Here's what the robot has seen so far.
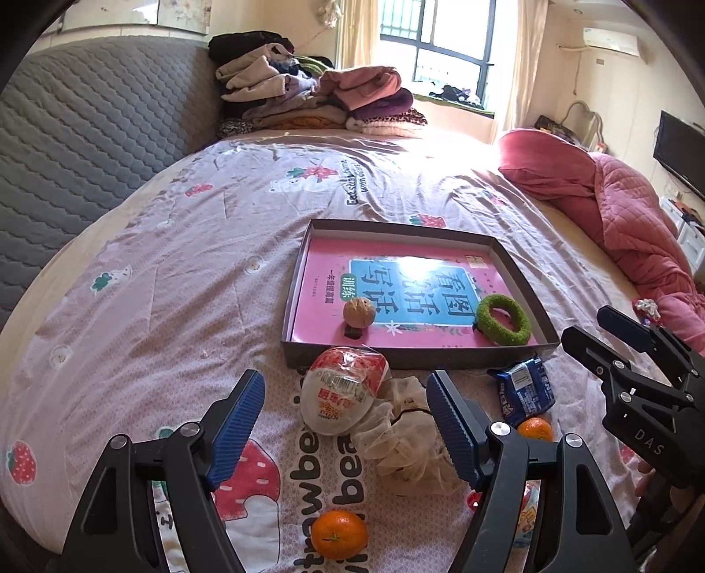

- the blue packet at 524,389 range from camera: 20.5 centimeters.
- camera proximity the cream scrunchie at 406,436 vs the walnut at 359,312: The cream scrunchie.
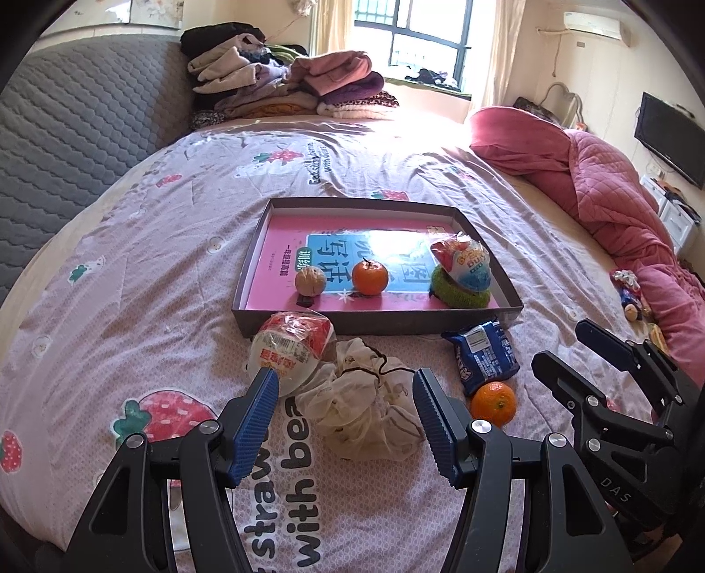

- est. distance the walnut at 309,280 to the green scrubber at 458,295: 15.6 centimeters.
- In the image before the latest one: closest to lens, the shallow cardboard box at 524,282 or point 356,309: Point 356,309.
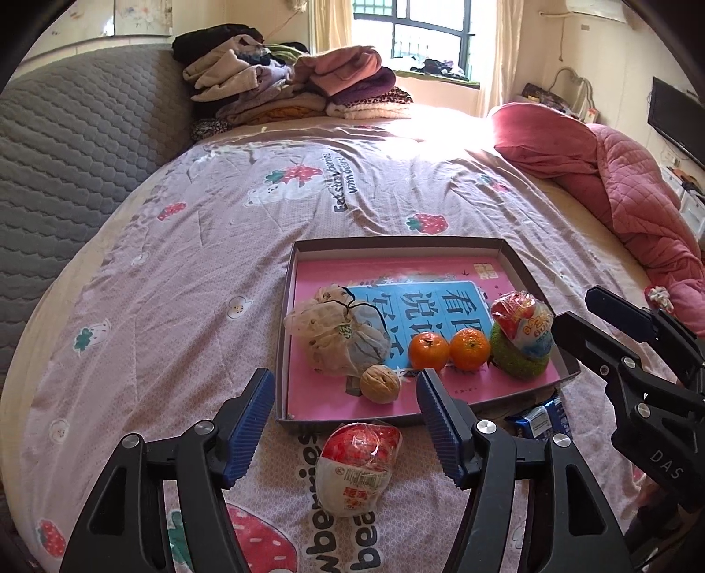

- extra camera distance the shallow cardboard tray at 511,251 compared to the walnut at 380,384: 11.8 centimeters.
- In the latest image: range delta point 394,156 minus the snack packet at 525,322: 36.8 centimeters.
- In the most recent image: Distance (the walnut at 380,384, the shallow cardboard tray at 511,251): 27.4 centimeters.
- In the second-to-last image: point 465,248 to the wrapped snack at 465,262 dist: 1.6 centimeters.
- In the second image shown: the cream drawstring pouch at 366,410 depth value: 16.7 centimeters.
